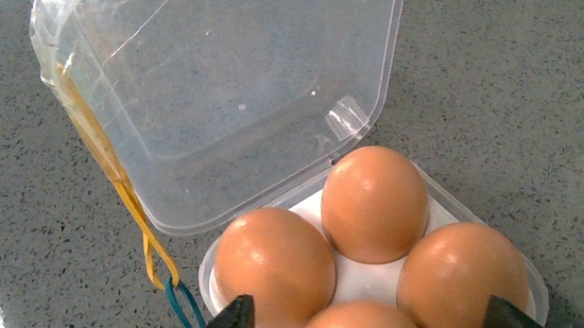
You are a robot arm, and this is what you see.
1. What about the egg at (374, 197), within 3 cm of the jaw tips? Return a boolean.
False
